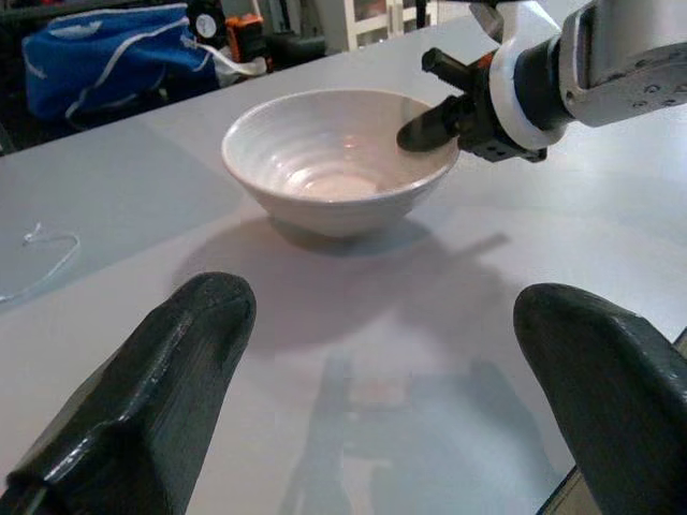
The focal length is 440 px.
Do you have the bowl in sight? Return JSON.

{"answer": true}

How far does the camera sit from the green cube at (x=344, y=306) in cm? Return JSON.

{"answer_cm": null}

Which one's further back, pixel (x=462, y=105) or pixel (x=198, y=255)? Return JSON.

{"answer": "pixel (x=198, y=255)"}

